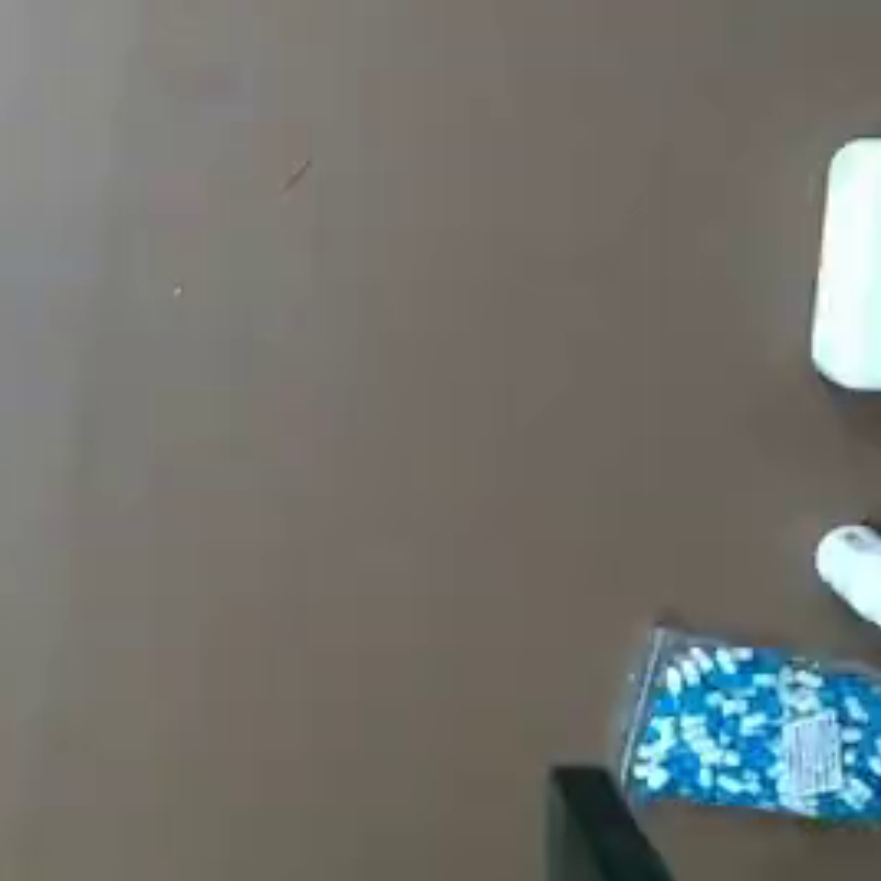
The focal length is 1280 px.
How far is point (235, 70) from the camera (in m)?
0.55
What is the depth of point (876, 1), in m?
0.55
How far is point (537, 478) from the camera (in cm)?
59.0
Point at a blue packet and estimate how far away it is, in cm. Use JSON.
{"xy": [761, 728], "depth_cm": 61.1}
